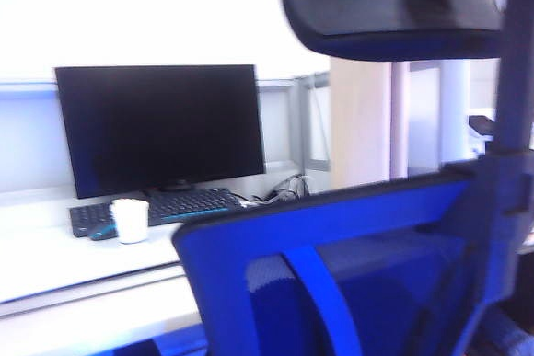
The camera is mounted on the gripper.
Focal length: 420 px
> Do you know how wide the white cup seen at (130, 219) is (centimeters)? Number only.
7.2
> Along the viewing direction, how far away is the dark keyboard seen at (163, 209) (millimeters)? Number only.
1159
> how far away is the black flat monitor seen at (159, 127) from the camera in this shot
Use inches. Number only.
47.8
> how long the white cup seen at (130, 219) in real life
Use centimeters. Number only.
10.2
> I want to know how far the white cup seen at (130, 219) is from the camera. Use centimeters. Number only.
92.4
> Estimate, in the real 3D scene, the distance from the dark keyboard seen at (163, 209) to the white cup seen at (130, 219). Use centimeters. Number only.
23.7
